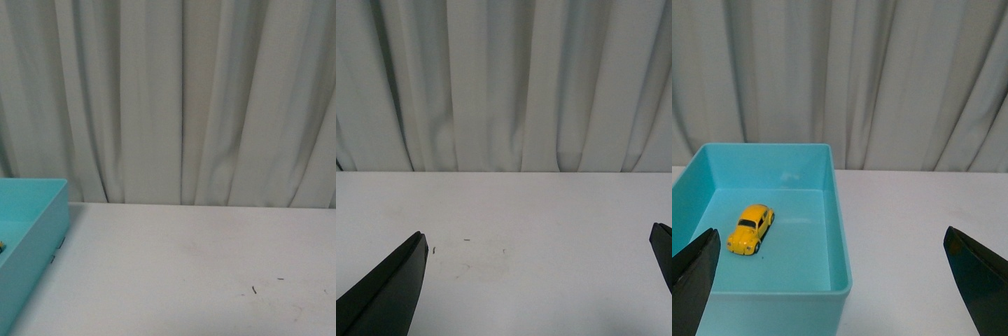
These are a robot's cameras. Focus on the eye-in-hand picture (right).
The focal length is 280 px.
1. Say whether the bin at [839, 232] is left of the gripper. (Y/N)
N.
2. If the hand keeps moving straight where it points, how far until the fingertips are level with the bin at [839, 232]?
The along-axis distance from the fingertips to the bin at [839, 232] works out to 6.5 inches.
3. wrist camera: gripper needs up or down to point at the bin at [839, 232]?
To point straight at the bin at [839, 232], the robot's hand shifts in its camera picture down.
